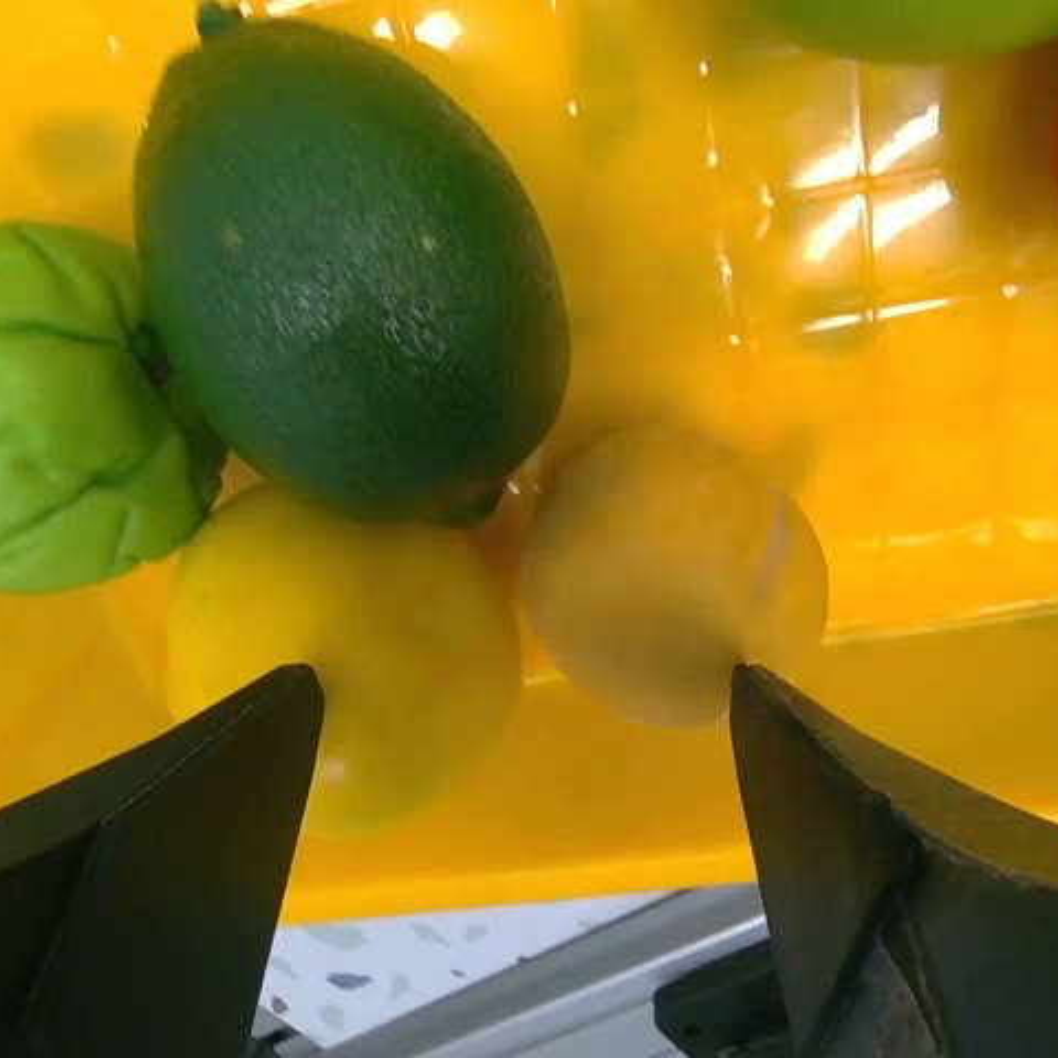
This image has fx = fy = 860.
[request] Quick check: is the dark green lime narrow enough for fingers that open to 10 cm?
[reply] yes
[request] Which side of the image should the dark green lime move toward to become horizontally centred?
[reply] right
